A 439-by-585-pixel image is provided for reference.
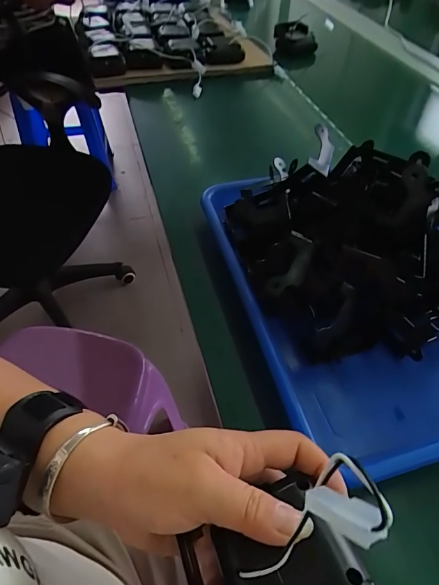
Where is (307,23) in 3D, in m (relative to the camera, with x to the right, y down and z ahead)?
(0.178, -0.543, 0.801)

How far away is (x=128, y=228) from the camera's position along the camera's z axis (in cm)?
162.2

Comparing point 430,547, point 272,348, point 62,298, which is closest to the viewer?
point 430,547

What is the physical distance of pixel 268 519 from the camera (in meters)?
0.188

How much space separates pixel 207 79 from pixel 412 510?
69.8cm

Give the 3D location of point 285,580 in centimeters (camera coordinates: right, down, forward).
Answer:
(3.0, 13.2, 18.1)

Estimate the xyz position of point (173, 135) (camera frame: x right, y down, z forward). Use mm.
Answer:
(-67, -227, 573)

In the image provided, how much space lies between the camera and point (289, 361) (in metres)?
0.364

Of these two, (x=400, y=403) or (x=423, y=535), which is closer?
(x=423, y=535)

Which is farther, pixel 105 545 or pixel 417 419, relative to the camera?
pixel 105 545

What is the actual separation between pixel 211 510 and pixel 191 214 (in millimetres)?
347

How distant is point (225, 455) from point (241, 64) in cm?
72.2

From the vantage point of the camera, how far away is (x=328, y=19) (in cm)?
82.3

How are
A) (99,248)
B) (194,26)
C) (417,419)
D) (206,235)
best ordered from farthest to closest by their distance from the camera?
(99,248), (194,26), (206,235), (417,419)

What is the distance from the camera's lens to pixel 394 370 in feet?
1.052

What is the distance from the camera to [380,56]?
1.390m

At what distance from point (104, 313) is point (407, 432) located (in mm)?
1289

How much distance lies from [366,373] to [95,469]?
0.705ft

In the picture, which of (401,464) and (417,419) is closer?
(401,464)

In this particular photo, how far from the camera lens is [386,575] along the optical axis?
0.768 feet

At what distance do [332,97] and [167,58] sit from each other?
113.1 cm

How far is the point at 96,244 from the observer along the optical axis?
59.68 inches

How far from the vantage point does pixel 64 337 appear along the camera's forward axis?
726 millimetres
